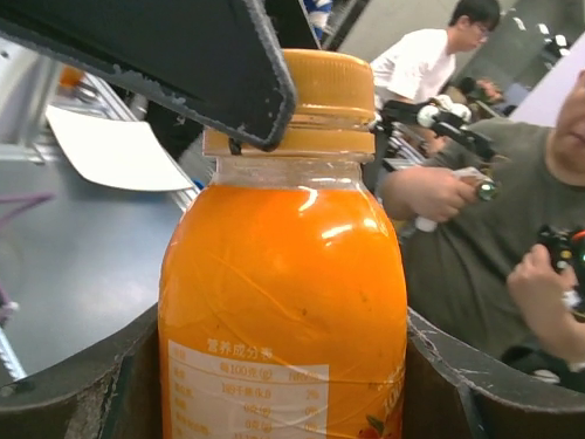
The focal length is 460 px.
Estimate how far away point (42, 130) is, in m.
0.769
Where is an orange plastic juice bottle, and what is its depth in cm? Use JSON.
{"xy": [282, 293], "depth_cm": 8.9}
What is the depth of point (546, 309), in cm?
70.5
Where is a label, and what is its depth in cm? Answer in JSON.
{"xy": [249, 420], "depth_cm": 4.3}
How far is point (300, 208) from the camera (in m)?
0.095
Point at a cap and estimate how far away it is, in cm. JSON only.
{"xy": [332, 81], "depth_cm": 9.5}
